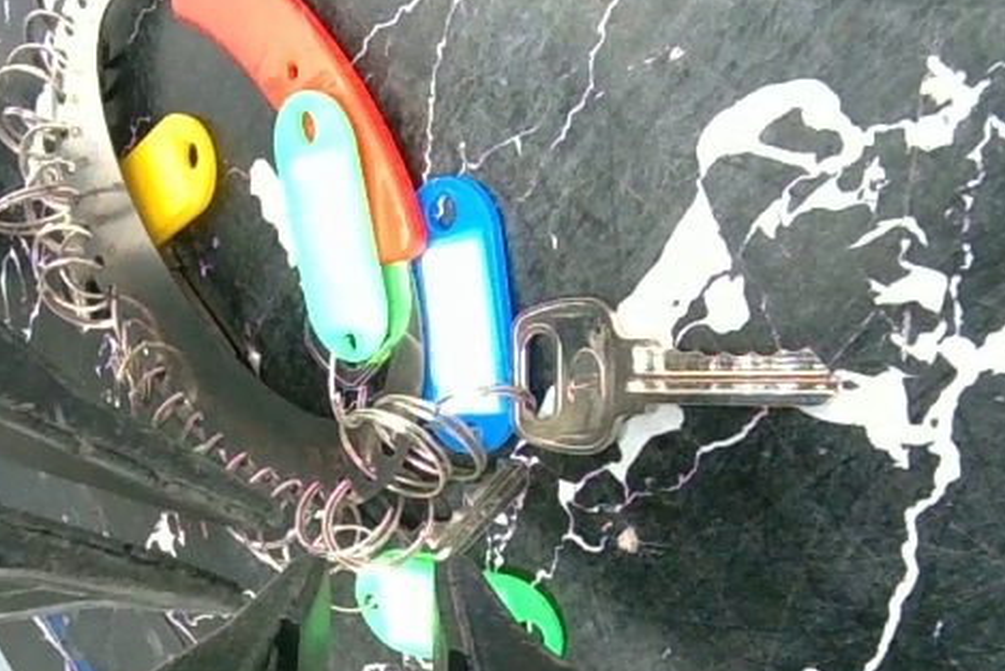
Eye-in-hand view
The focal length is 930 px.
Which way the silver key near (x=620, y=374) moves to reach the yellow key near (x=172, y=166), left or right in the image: left.
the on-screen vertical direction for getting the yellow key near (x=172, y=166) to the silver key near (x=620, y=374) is down
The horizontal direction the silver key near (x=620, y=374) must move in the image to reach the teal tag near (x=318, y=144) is left.
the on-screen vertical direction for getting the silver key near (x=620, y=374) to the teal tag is up
